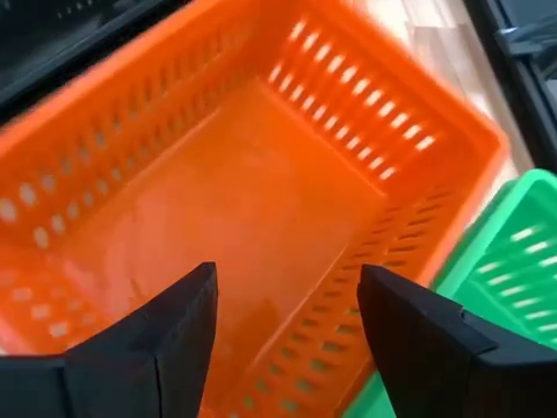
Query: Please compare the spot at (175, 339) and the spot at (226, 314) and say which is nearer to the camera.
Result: The spot at (175, 339) is closest.
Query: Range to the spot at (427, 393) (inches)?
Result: Looks like 2.9 inches.
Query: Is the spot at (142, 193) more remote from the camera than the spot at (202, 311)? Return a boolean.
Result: True
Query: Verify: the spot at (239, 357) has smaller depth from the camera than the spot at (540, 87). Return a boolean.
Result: True
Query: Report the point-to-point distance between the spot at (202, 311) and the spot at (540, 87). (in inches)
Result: Around 13.2 inches.
